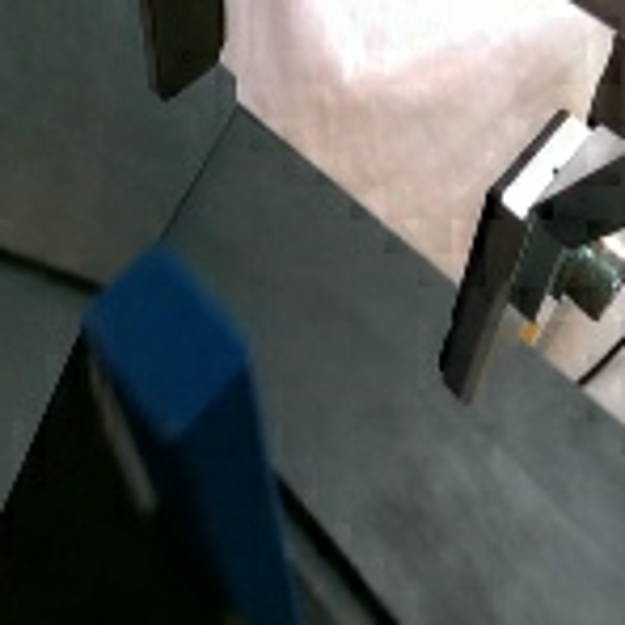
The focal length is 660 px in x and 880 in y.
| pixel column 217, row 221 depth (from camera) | 54.8cm |
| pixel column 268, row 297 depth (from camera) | 50.0cm |
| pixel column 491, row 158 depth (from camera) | 60.9cm |
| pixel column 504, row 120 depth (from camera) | 60.6cm |
